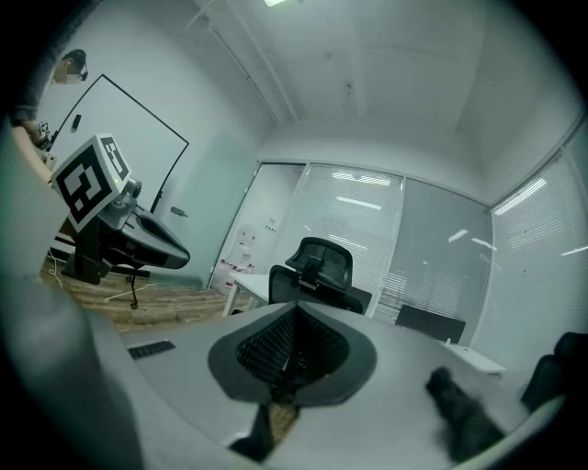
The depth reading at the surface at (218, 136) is 1.65 metres.
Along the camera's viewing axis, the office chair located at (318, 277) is 0.58 metres out.
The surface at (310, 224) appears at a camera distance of 1.66 metres.
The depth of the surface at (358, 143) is 1.74 metres.
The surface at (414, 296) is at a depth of 1.04 metres.
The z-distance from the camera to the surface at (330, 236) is 1.54 metres.
